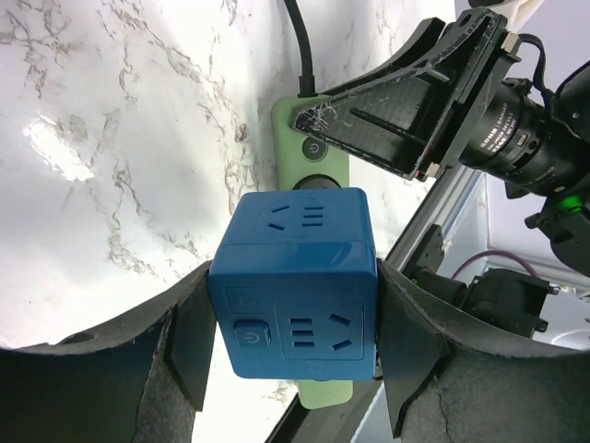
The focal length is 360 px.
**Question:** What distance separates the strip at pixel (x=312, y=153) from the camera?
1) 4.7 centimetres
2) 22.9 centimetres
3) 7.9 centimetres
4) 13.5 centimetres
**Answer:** 2

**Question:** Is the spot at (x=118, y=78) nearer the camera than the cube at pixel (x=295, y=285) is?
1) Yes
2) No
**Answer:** 2

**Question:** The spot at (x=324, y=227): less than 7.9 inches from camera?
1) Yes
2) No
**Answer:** 1

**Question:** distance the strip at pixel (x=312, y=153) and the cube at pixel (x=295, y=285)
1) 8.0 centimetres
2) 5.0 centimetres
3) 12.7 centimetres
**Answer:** 3

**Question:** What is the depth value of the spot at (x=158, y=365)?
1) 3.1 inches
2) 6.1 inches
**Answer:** 1

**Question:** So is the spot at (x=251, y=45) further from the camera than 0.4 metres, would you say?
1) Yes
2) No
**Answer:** 2

